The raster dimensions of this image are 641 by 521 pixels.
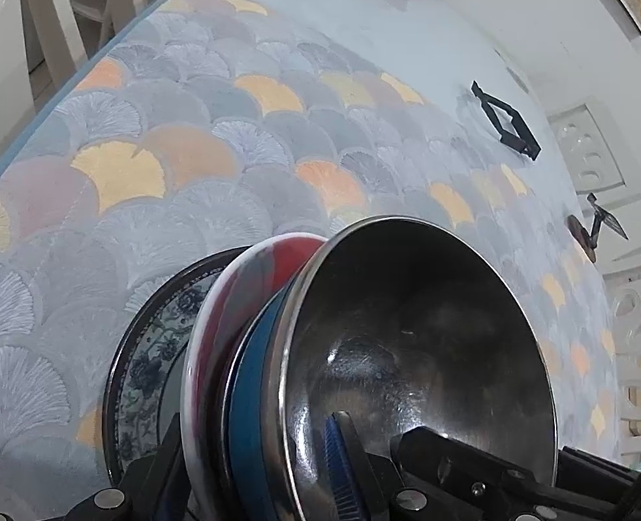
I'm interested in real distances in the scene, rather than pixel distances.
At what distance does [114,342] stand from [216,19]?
0.976ft

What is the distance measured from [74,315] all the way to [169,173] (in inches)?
3.89

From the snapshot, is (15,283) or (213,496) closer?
(213,496)

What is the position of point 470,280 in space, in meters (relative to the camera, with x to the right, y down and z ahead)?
(0.056, 0.006, 0.141)

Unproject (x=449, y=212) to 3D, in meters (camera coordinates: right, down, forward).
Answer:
(0.119, -0.046, 0.355)

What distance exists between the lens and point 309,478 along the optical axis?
4.76 inches

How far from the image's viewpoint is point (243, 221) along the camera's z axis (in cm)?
23.0

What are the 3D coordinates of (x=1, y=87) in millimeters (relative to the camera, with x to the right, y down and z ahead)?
(-273, -173, 251)

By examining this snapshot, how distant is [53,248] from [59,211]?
22mm

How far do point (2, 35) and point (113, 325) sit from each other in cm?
30.1

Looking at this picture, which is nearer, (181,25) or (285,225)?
(285,225)

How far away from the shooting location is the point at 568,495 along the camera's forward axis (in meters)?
0.089

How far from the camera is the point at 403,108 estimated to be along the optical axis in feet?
1.296

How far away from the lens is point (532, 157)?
588 millimetres

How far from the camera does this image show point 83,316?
161 millimetres

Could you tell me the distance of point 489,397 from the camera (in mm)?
143

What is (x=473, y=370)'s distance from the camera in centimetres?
14.8

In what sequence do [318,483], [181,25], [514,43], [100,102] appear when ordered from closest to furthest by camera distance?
[318,483], [100,102], [181,25], [514,43]

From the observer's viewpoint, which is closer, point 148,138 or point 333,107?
point 148,138

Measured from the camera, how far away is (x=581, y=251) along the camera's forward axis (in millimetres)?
546

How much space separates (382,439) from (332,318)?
0.051 m

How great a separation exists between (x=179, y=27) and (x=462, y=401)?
33.2cm

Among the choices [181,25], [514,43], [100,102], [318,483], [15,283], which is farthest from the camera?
[514,43]
